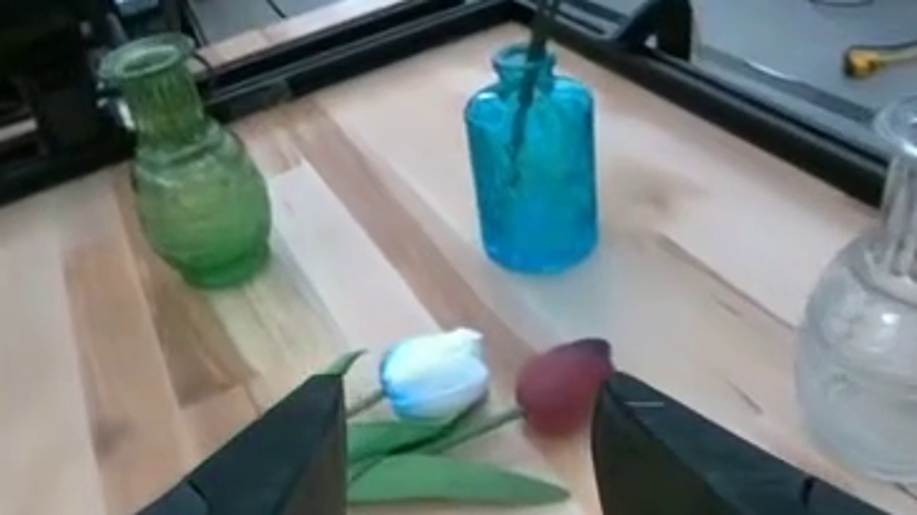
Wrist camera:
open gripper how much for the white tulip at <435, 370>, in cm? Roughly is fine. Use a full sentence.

From the image, the width of the white tulip at <435, 370> is estimated at 4 cm.

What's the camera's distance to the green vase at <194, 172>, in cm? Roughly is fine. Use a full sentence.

Relative to the camera, the green vase at <194, 172> sits at a depth of 42 cm.

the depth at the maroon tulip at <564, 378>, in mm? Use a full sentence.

In this image, the depth of the maroon tulip at <564, 378> is roughly 330 mm.

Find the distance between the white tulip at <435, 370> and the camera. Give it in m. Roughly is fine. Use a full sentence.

The white tulip at <435, 370> has a depth from the camera of 0.34 m.

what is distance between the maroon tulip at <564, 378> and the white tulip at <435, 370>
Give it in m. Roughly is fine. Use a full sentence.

The distance of the maroon tulip at <564, 378> from the white tulip at <435, 370> is about 0.05 m.

